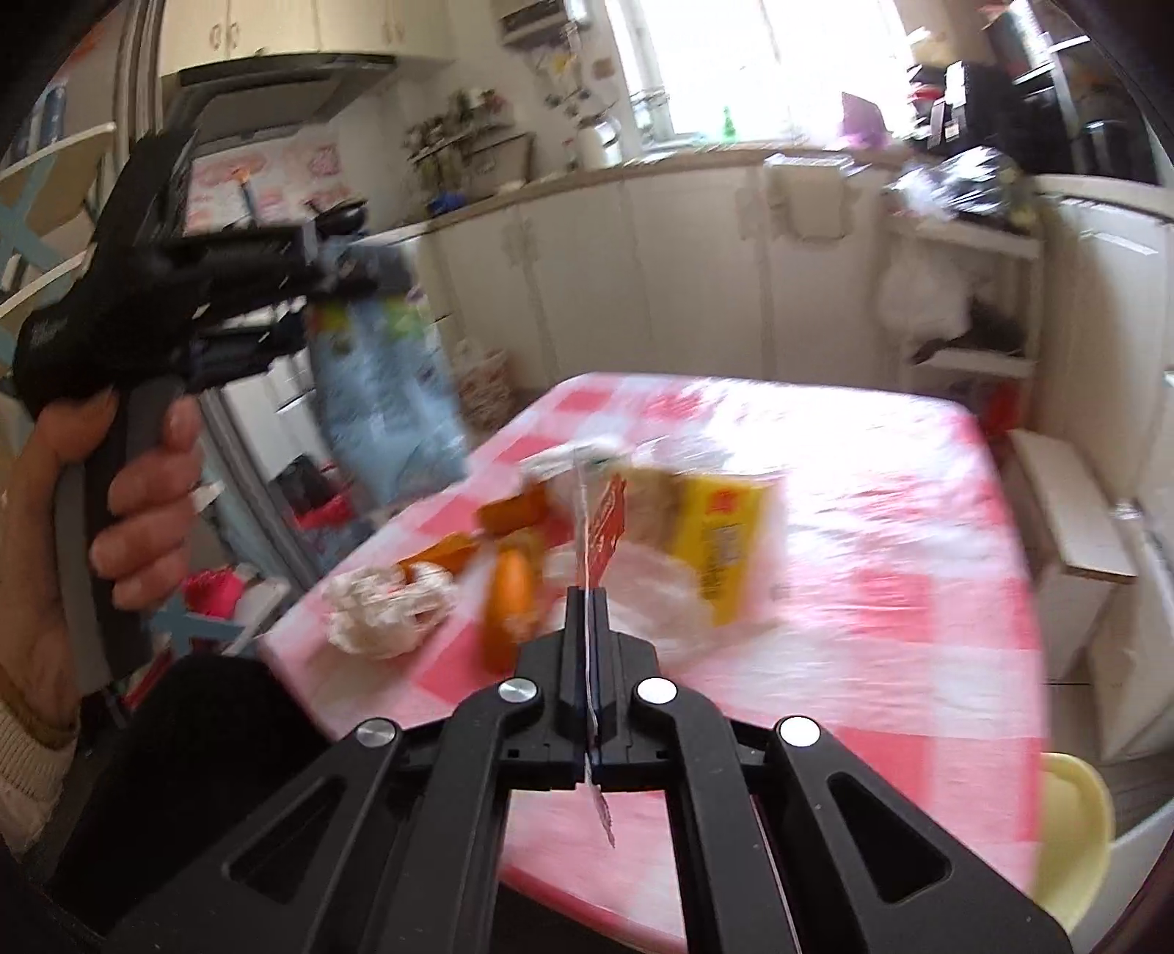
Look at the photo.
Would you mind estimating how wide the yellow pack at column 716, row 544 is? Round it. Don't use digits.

five centimetres

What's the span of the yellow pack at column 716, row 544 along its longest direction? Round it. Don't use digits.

seven centimetres

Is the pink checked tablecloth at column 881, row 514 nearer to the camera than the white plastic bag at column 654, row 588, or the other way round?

the white plastic bag

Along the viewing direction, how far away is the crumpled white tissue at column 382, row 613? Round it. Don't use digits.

twenty-three centimetres

